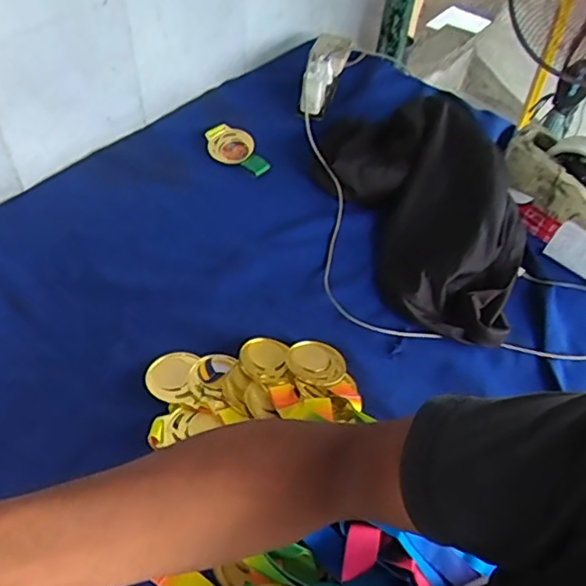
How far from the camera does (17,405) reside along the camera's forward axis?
56.5 cm

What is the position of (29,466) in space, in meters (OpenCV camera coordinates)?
(-0.239, 0.157, 0.526)

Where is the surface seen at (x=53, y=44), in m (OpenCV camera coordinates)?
(-0.279, -0.290, 0.677)

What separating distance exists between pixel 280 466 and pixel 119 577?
0.340ft

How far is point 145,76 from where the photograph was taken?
2.638ft

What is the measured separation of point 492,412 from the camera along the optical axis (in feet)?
1.078

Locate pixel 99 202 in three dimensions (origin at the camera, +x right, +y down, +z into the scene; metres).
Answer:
(-0.250, -0.117, 0.752)

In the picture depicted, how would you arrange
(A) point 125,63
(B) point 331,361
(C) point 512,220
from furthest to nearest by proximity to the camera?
(A) point 125,63
(C) point 512,220
(B) point 331,361

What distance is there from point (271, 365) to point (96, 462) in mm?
190

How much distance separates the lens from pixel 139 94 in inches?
31.86

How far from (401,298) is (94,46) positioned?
489mm

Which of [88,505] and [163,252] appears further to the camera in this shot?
[163,252]

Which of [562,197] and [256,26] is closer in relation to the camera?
[562,197]

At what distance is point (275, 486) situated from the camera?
337mm

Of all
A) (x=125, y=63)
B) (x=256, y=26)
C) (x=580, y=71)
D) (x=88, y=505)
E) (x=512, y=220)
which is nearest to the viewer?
(x=88, y=505)

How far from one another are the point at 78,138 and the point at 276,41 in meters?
0.382

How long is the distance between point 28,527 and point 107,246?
1.582 ft

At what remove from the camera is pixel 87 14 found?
694 mm

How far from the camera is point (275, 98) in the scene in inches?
33.68

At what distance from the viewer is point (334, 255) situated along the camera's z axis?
711 mm

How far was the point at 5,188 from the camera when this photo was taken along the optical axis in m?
0.723

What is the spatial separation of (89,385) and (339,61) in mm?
600

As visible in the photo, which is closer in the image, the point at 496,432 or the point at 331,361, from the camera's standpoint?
the point at 496,432
